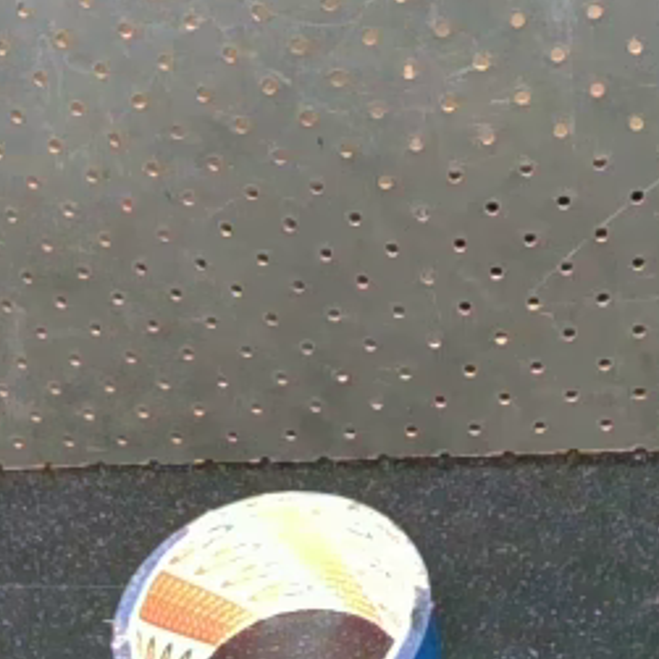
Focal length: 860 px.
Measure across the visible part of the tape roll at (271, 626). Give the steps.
True span ≈ 9.0 cm
Edge pixels: (114, 648), (437, 648)
Apparent span = 437 - 114 = 323 px
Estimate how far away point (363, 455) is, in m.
0.362
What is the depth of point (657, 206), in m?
0.300
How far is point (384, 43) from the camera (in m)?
0.296
